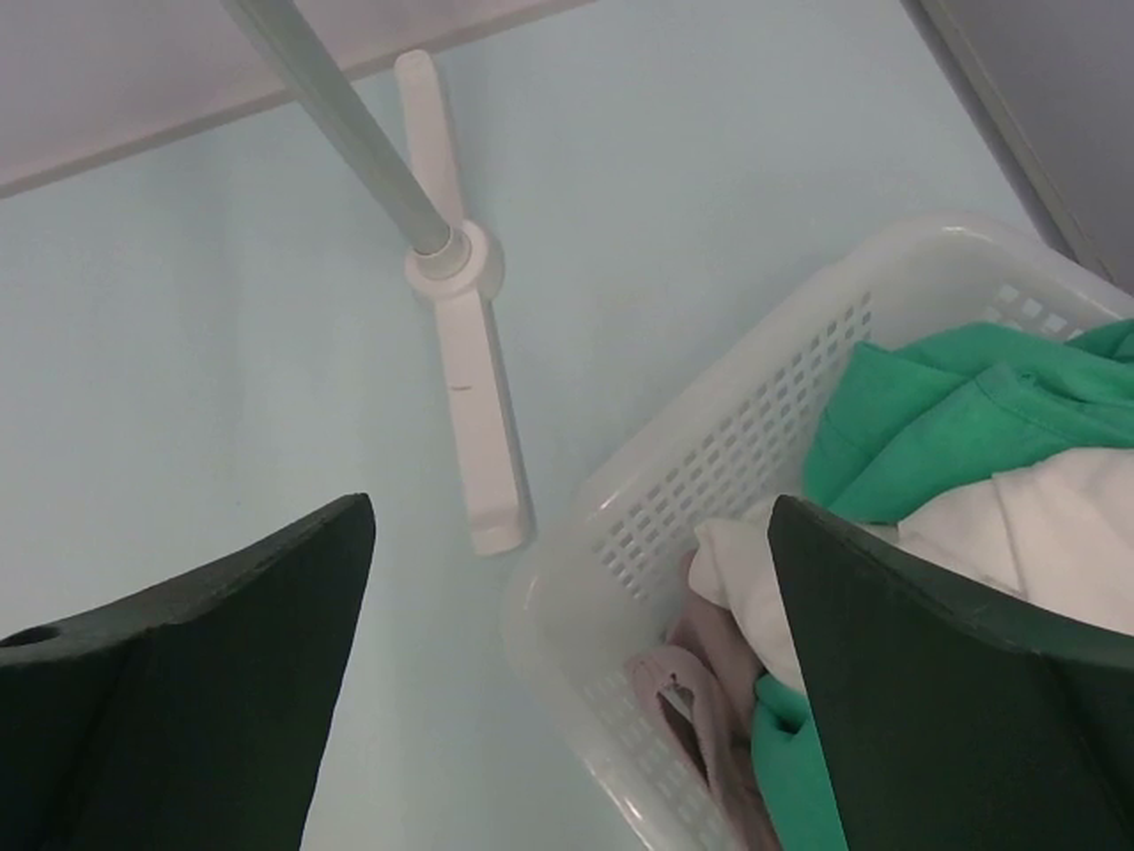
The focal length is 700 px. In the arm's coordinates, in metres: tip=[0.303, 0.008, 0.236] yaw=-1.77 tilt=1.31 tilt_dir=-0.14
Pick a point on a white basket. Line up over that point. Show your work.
White basket: at (592, 594)
Where the gripper would land: (661, 631)
Gap right in the picture ≈ -0.023 m
Gap up in the picture ≈ 0.009 m
Picture right, in the arm's axes = (cos(yaw), sin(yaw)) = (cos(-1.77), sin(-1.77)) = (-0.198, -0.980)
Picture up, in the arm's axes = (-sin(yaw), cos(yaw)) = (0.980, -0.198)
Move = gap right × picture right + gap up × picture up = -0.023 × (-0.198, -0.980) + 0.009 × (0.980, -0.198) = (0.013, 0.021) m
Goal = tip + move = (0.303, 0.008) + (0.013, 0.021) = (0.316, 0.029) m
Distance to move = √(0.013² + 0.021²) = 0.025 m
Lined up already (within 0.02 m)? 0.025 ≥ 0.02, so no
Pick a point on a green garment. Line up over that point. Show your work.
Green garment: at (970, 403)
Where the gripper would land: (661, 631)
Gap right in the picture ≈ 0.120 m
Gap up in the picture ≈ 0.060 m
Picture right, in the arm's axes = (cos(yaw), sin(yaw)) = (cos(-1.77), sin(-1.77)) = (-0.198, -0.980)
Picture up, in the arm's axes = (-sin(yaw), cos(yaw)) = (0.980, -0.198)
Move = gap right × picture right + gap up × picture up = 0.120 × (-0.198, -0.980) + 0.060 × (0.980, -0.198) = (0.035, -0.129) m
Goal = tip + move = (0.303, 0.008) + (0.035, -0.129) = (0.338, -0.121) m
Distance to move = √(0.035² + (-0.129)²) = 0.134 m
Lined up already (within 0.02 m)? 0.134 ≥ 0.02, so no
